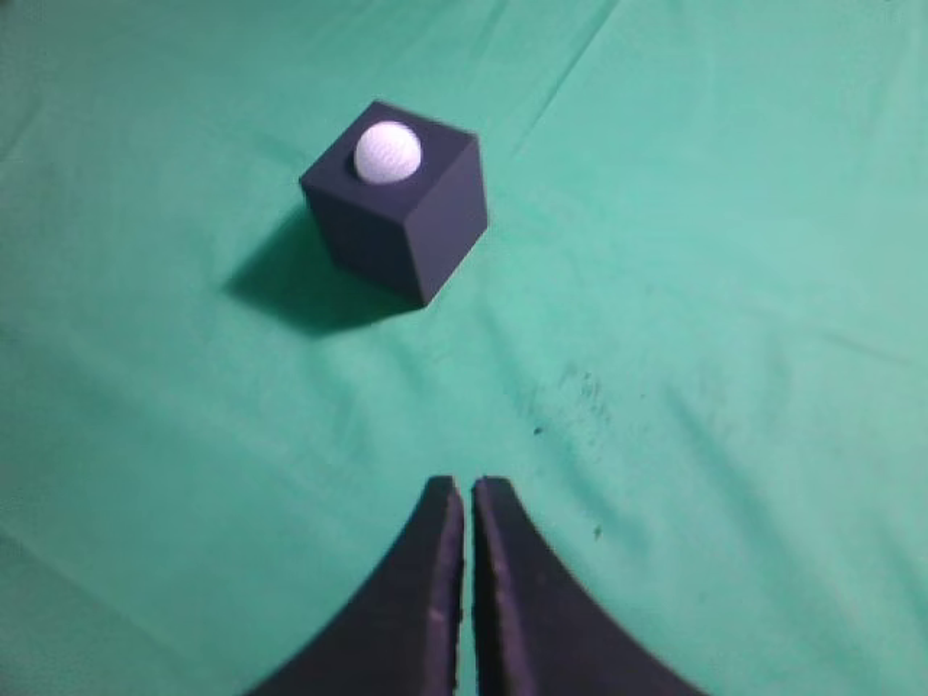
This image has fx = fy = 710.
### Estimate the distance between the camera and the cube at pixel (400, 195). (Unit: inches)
roughly 16.4 inches

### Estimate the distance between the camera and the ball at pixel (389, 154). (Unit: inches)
roughly 16.4 inches

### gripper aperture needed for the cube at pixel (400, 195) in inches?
roughly 4.6 inches

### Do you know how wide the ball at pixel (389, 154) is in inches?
roughly 1.5 inches

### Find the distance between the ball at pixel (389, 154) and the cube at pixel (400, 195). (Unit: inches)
roughly 1.0 inches

